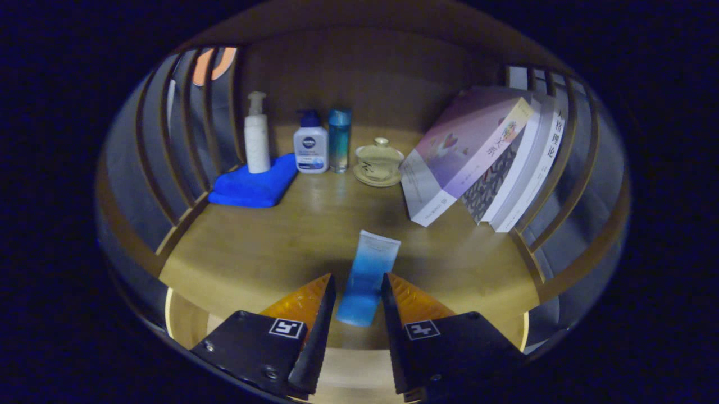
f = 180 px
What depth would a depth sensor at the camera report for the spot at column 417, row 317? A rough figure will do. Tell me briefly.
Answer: About 7cm.
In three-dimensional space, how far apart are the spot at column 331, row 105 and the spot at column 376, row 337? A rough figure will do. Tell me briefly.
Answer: Just about 38cm.
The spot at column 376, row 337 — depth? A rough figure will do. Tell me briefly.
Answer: Approximately 11cm.
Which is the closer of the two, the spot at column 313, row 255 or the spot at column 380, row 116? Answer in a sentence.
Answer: It looks like the spot at column 313, row 255 is nearer.
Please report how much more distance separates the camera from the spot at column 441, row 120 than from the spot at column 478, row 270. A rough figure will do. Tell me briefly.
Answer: Around 8cm, I think.
